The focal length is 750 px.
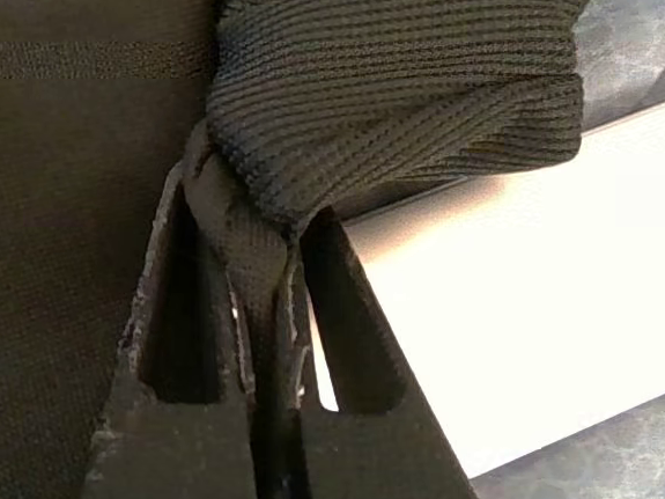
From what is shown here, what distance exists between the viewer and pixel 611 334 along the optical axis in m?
0.157

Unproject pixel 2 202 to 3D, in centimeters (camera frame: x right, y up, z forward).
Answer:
(-5.9, 0.8, 12.5)

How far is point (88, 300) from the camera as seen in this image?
131 mm

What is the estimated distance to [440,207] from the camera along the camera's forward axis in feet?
0.479

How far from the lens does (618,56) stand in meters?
0.167

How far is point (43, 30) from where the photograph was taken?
0.124 metres

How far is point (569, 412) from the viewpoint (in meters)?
0.155

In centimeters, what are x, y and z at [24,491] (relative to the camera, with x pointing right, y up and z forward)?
(-5.5, -4.4, 12.8)

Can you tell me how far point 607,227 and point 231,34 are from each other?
0.271ft

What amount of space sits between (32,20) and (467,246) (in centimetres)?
9.0

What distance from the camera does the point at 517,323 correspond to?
15.0 centimetres

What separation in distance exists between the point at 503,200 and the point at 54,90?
0.282 feet

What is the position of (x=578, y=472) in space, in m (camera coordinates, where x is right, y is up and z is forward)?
(0.049, -0.045, 0.169)

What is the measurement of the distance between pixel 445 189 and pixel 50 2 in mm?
81

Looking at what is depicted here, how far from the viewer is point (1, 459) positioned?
127 millimetres

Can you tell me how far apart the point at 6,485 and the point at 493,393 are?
91mm

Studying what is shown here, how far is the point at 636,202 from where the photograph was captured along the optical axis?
160mm
